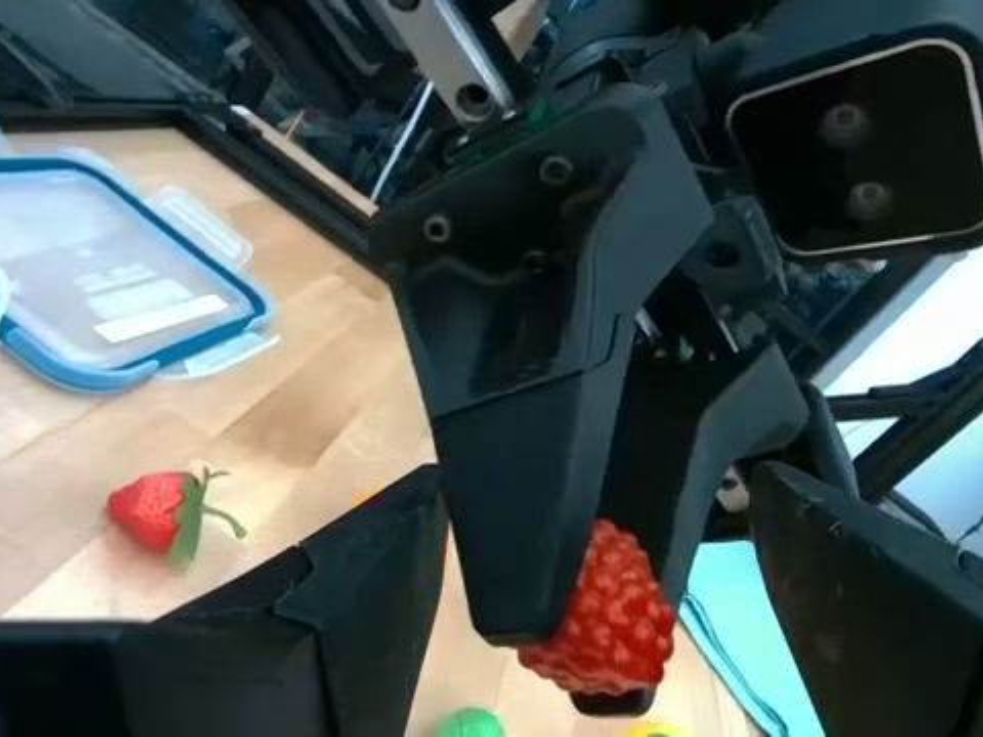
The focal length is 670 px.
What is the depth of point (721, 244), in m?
0.141
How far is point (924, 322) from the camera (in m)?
2.831
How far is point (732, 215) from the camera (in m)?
0.134
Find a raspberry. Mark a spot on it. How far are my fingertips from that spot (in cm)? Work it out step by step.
Where the fingertips would meet: pixel (583, 490), depth ≈ 11.0 cm
Raspberry: pixel (603, 615), depth ≈ 8.7 cm
Ahead = object depth - fingertip depth = 8.7 - 11.0 = -2.3 cm
Right of the fingertips ≈ 0.0 cm
Down from the fingertips ≈ 1.2 cm
Total distance = sqrt(ahead^2 + right^2 + down^2) = sqrt((-2.3)^2 + 0.0^2 + 1.2^2) = 2.6 cm
